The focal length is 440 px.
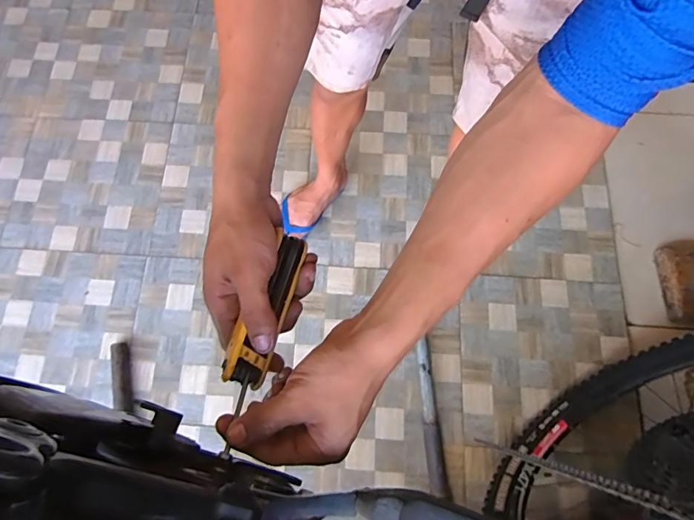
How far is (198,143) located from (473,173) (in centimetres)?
105.3

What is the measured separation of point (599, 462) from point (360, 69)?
0.947m

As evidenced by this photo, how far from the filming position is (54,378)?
1011 mm

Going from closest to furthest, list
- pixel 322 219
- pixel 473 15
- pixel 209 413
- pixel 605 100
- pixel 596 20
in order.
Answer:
pixel 596 20
pixel 605 100
pixel 473 15
pixel 209 413
pixel 322 219

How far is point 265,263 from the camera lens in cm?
32.8

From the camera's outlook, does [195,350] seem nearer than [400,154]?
Yes

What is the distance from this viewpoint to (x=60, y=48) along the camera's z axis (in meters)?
1.284

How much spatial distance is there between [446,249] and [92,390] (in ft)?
3.347

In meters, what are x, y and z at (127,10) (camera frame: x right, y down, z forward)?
(-0.691, -0.786, 1.339)

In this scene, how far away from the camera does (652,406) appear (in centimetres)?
103.2

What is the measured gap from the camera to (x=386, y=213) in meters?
1.169

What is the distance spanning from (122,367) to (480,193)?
0.973 metres

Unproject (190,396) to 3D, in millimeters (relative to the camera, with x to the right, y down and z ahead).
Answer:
(-367, 320, 1017)

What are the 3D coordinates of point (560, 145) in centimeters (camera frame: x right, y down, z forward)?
(14.6, -7.9, 31.0)

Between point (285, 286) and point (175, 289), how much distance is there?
32.58 inches

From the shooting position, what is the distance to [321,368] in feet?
0.998

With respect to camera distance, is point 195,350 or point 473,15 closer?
point 473,15

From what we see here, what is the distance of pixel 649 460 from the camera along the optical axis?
0.705m

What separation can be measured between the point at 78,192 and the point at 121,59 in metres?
0.445

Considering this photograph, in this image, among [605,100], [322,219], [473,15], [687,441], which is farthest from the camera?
[322,219]

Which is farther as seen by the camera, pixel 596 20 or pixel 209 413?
pixel 209 413

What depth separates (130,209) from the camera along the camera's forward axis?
115.0 centimetres

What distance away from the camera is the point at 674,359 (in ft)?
3.037
